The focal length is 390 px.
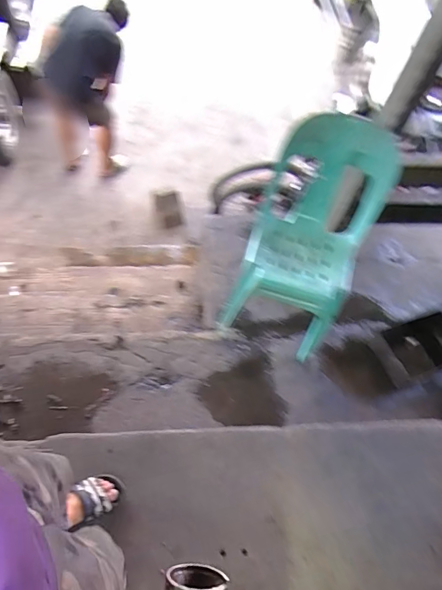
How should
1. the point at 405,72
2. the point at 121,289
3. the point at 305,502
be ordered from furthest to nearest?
the point at 121,289
the point at 405,72
the point at 305,502

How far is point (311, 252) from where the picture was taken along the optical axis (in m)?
1.590

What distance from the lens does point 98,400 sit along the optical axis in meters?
1.575

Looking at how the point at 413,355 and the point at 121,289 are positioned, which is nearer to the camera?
the point at 413,355

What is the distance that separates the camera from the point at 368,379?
1.934 metres

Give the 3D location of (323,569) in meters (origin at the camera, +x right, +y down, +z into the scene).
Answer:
(0.316, 0.854, 1.145)

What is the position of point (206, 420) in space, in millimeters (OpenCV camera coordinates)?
(-66, 534, 1576)

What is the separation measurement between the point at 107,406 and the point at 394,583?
116.4 cm

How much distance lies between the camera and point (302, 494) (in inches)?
49.02

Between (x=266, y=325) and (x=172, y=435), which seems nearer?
(x=172, y=435)

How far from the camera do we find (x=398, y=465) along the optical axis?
1.306m

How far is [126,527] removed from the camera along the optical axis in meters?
1.114

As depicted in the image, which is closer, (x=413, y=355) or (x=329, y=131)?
(x=329, y=131)

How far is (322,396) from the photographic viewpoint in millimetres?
1739

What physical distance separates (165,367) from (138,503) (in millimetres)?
633

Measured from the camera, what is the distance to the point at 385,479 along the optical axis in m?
1.268

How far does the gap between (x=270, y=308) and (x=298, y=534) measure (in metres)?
0.997

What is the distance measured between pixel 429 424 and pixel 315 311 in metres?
0.619

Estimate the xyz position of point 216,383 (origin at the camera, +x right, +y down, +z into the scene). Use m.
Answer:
(-0.026, 0.398, 1.678)

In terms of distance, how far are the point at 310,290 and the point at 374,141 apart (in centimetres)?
52.3

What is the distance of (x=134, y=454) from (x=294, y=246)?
0.997 meters

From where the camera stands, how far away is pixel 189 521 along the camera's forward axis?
3.824 ft

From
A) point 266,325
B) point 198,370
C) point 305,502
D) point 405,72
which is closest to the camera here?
point 305,502
